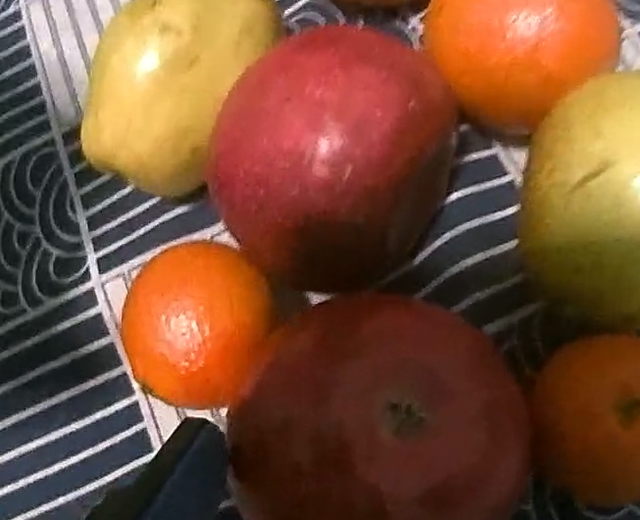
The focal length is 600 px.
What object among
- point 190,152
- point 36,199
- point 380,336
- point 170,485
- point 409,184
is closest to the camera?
point 170,485

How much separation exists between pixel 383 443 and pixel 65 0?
0.241 m

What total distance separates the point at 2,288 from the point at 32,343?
29mm

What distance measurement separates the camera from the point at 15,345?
0.194 meters

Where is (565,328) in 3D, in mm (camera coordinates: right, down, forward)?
(72, 20, 167)

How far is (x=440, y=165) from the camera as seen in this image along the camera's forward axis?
158 millimetres

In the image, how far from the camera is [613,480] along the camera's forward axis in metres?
0.122

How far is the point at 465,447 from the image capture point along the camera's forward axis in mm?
114

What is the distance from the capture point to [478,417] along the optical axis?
118mm

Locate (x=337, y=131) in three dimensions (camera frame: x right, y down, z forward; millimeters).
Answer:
(3, -29, 136)

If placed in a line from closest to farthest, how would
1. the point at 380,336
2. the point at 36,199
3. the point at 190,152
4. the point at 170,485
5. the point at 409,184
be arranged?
1. the point at 170,485
2. the point at 380,336
3. the point at 409,184
4. the point at 190,152
5. the point at 36,199

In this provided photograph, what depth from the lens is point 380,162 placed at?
0.455 ft

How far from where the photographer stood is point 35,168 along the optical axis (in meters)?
0.223

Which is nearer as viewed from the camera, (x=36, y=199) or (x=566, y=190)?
(x=566, y=190)

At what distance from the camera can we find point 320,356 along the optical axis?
0.416 feet

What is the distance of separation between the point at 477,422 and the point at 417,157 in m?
0.066

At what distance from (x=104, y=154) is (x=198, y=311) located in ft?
0.209

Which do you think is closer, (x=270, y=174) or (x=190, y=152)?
(x=270, y=174)

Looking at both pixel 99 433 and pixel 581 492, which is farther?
pixel 99 433

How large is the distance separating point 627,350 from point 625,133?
0.172ft

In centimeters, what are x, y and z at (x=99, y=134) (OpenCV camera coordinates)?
(-6.9, -3.8, 17.6)

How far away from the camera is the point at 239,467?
0.423ft
